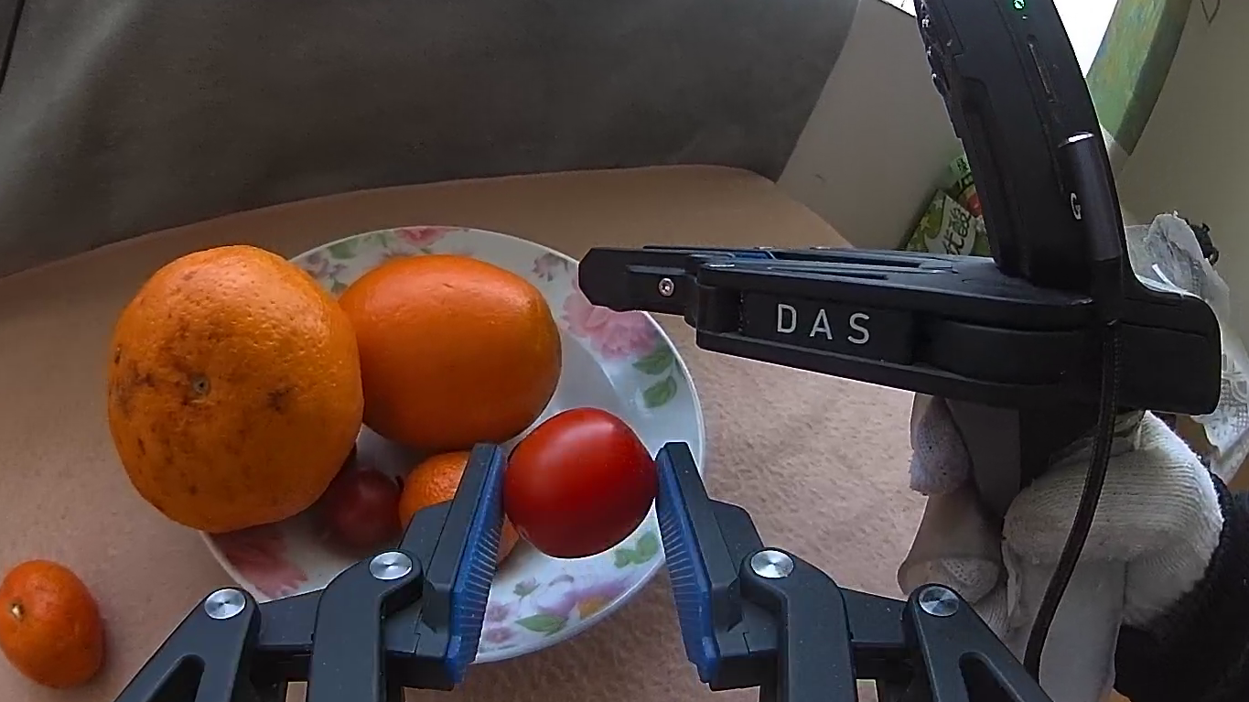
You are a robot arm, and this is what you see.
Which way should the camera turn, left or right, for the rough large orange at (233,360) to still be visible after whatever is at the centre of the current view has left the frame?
Left.
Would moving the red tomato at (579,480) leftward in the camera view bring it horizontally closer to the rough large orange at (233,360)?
Yes.
